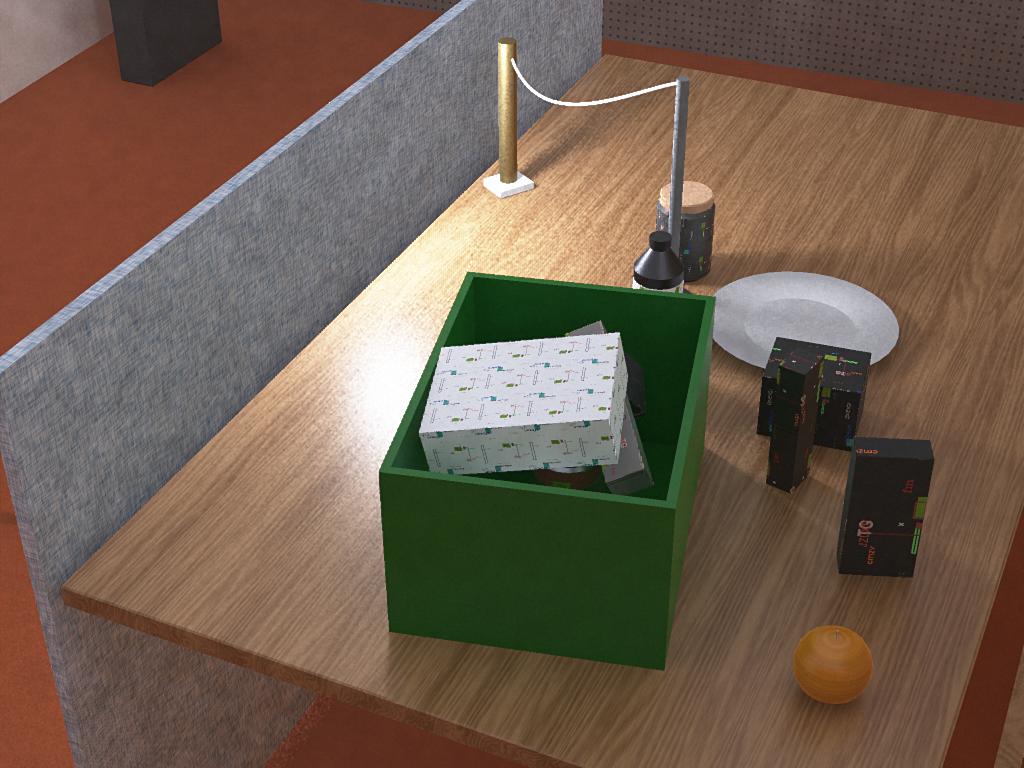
Please compute the straight-line distance between point (835, 318) and the box seen at (794, 419). Use cm. No need to be exact. Tell me briefly.
=> Somewhere around 42 centimetres.
Given the jar seen at (691, 227) and the box seen at (794, 419), return the one closer to the camera. Tell me briefly.
=> That's the box.
Say whether the plate seen at (800, 315) is located less than 400 centimetres from the camera that shot this. Answer yes or no.
=> Yes.
Between point (588, 567) and point (646, 398), which is at greater depth? Tell me briefly.
=> Point (646, 398) sits farther back.
